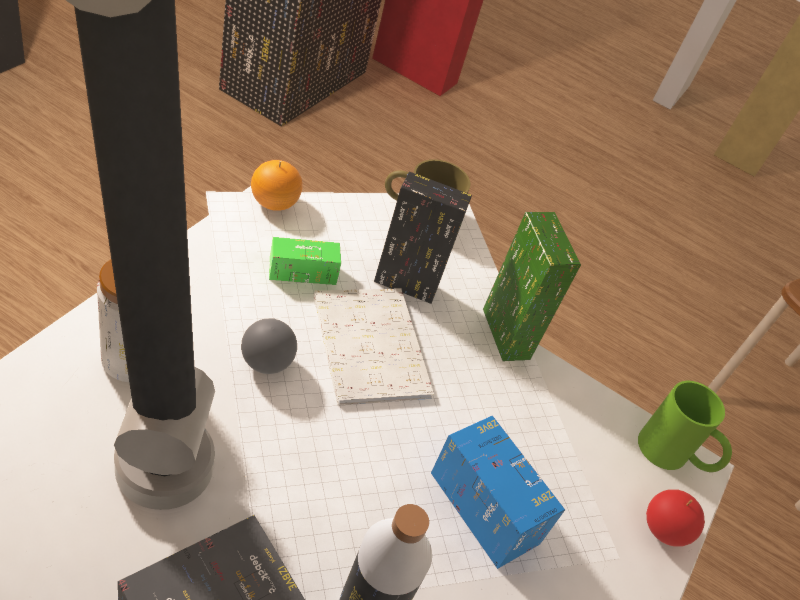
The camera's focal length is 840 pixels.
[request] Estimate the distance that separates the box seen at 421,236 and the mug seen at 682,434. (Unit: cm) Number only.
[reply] 40.1
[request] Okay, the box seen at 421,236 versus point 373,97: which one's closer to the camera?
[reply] box seen at 421,236
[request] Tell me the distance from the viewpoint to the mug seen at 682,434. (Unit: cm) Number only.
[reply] 100.4
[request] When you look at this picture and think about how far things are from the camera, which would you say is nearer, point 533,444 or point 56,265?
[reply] point 533,444
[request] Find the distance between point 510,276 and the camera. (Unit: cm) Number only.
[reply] 108.6
